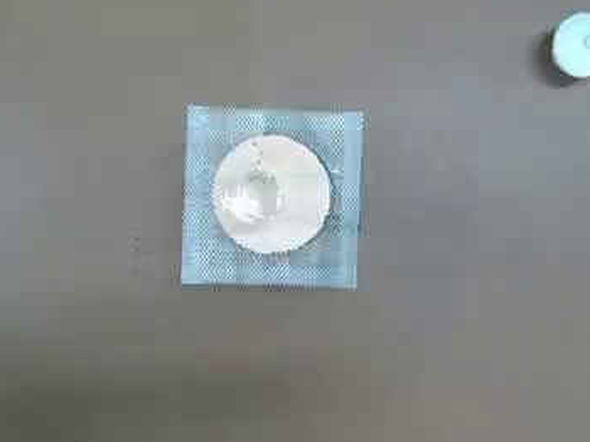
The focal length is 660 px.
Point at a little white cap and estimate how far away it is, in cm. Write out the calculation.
Position in the image: (585, 44)
Edges: (583, 12), (583, 78)
Span in the image = 78 - 12 = 66 px
Physical span: about 5.4 cm
Distance = focal length * physical span / span in the image = 660 * 5.4 / 66 = 54.0 cm
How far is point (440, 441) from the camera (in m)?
0.609
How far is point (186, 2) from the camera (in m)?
0.576
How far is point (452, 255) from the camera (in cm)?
59.3
